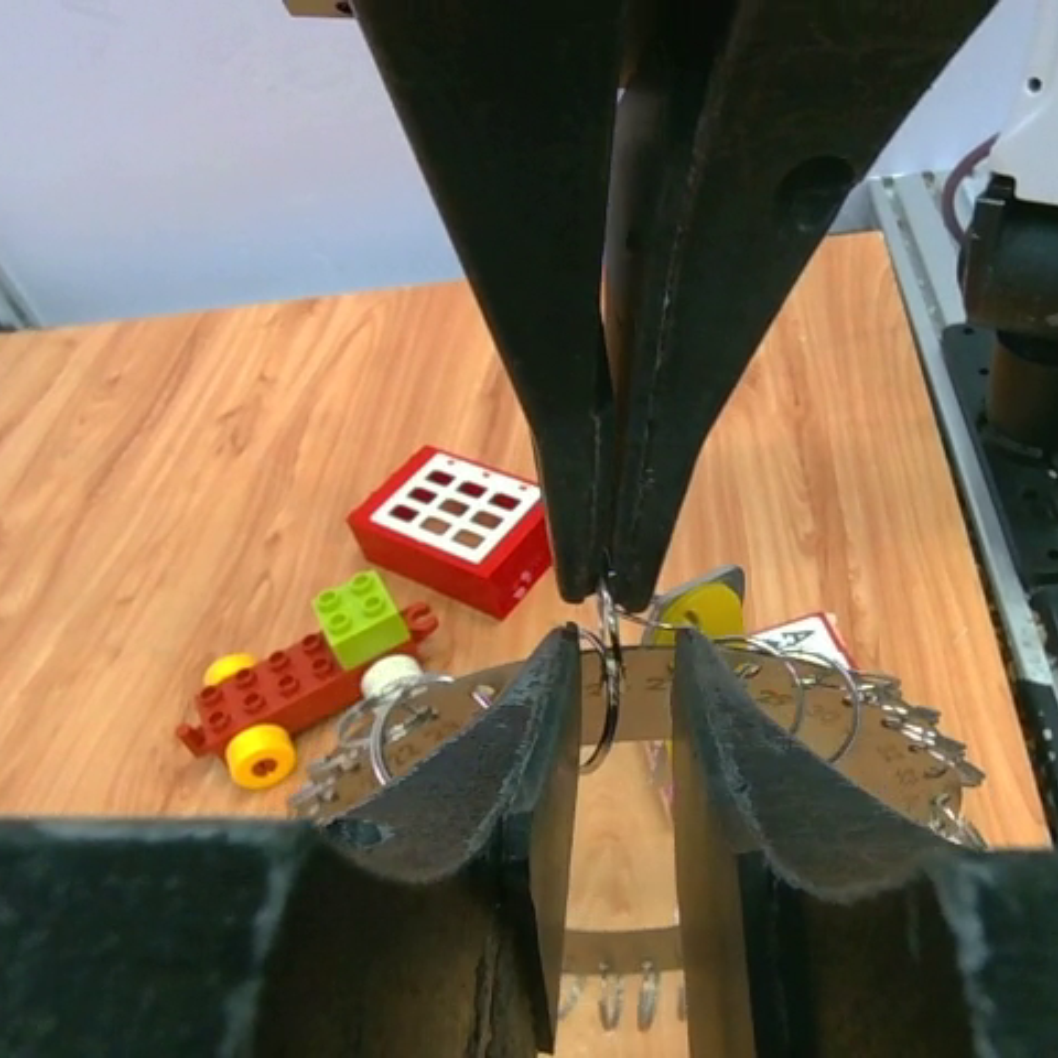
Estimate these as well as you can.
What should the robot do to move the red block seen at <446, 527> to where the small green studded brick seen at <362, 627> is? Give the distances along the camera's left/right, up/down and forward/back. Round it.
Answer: 3 centimeters left, then 4 centimeters down, then 6 centimeters back.
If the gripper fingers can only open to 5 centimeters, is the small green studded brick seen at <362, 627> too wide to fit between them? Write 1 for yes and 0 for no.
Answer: 0
